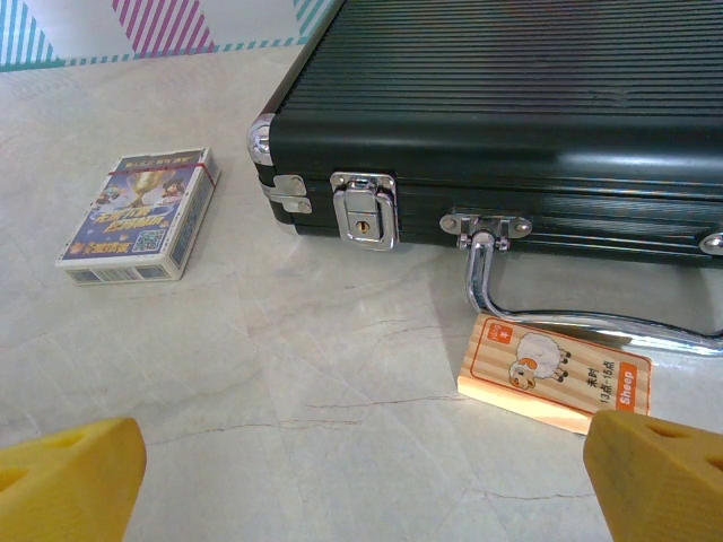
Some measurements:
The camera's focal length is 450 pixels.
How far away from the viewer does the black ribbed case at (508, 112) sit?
16.2 cm
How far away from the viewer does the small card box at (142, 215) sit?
23.1 cm
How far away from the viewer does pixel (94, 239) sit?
22.4 cm
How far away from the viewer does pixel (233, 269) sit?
22.2 cm
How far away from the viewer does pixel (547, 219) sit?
17.0 cm
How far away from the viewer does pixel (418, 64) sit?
19.2 cm
